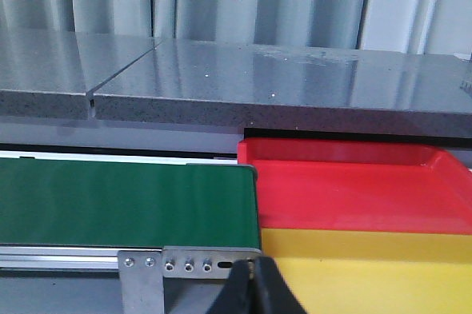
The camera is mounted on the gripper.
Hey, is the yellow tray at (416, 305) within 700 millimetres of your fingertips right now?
Yes.
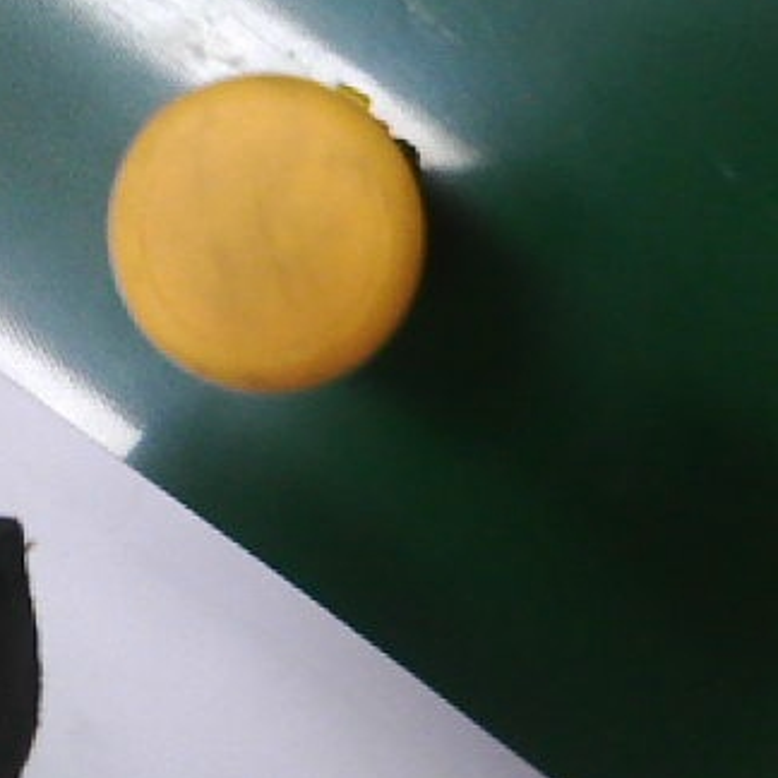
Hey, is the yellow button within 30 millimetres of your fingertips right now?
No.
